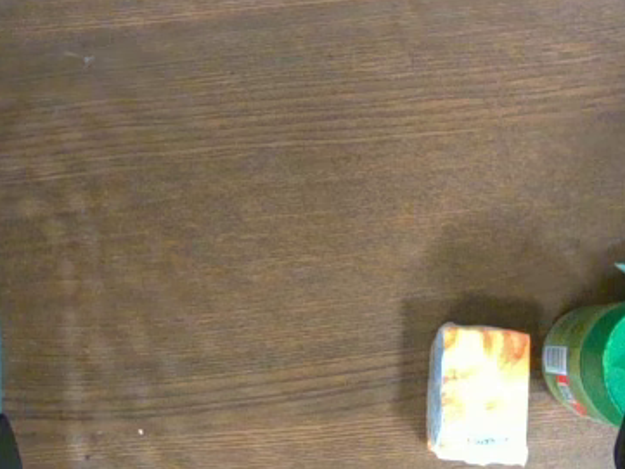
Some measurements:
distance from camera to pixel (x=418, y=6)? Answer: Roughly 39.6 cm from the viewpoint.
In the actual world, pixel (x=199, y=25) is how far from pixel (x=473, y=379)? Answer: It's about 29.9 cm.
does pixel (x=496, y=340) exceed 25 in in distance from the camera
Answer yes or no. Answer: No.
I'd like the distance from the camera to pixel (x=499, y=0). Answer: Somewhere near 39.4 cm.
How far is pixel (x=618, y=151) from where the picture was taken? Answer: Roughly 37.1 cm.
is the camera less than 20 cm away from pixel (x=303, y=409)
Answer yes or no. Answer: No.
